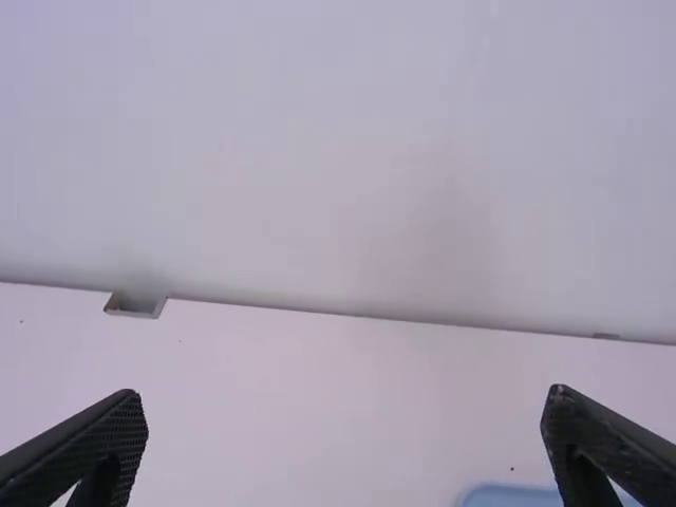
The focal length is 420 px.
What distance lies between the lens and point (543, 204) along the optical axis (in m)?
0.397

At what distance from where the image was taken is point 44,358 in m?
0.426

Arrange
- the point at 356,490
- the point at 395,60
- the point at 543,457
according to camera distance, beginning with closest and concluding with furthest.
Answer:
1. the point at 395,60
2. the point at 356,490
3. the point at 543,457

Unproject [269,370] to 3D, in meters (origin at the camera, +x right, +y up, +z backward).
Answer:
(-0.073, -0.118, -0.436)

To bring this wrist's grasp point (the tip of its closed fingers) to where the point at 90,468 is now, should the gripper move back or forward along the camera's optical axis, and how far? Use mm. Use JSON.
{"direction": "back", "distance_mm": 19}

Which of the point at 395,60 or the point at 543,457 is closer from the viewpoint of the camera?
the point at 395,60

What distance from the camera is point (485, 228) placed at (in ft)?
1.380

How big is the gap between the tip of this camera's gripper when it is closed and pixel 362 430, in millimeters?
330

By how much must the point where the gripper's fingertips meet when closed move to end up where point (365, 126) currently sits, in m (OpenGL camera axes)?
(0.022, 0.148, -0.259)

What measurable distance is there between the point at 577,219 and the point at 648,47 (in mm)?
157

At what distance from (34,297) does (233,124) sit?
33.5 centimetres

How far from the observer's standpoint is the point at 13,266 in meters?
0.506

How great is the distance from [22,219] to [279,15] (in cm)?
36.8

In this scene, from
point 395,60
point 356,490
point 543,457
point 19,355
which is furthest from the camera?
point 19,355

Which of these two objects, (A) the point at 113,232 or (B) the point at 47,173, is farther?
(A) the point at 113,232

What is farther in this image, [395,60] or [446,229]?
[446,229]

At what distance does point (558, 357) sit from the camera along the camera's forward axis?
47.5cm

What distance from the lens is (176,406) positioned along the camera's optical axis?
1.312 ft

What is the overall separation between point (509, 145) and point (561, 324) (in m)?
0.272

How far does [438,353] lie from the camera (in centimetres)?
46.8

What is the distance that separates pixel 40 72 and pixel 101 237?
0.593 ft

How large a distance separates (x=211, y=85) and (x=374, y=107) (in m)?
0.135

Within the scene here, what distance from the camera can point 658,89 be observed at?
31.9 centimetres

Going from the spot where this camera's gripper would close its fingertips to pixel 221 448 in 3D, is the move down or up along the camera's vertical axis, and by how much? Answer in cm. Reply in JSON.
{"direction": "down", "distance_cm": 13.8}

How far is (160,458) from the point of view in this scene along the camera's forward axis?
0.364m

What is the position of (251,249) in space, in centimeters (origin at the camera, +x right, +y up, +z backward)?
(-9.7, 1.0, -46.1)

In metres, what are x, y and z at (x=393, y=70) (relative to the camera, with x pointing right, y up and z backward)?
(0.042, 0.147, -0.321)
